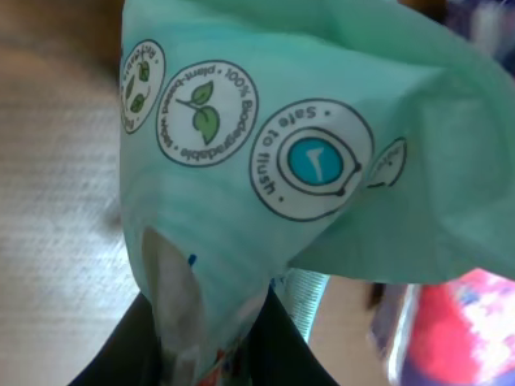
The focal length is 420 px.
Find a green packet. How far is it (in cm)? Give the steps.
Position in the image: (338, 152)
Opposite edges: (121, 163), (506, 75)
Apparent span = √((506 - 121)² + (163 - 75)²) = 395 px
Physical span ≈ 7.5 cm
Depth = focal length · physical span / apparent span = 420 · 7.5 / 395 = 8.0 cm
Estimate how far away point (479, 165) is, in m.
0.08
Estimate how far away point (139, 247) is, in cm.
8.5
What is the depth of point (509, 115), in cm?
7.5
